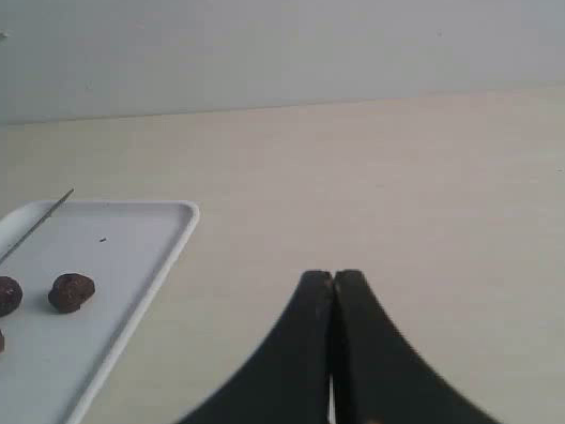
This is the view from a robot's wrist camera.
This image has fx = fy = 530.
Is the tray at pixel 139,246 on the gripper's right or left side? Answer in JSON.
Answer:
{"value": "left"}
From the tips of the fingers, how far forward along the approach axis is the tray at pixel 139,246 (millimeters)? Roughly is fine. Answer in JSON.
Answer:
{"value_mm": 307}
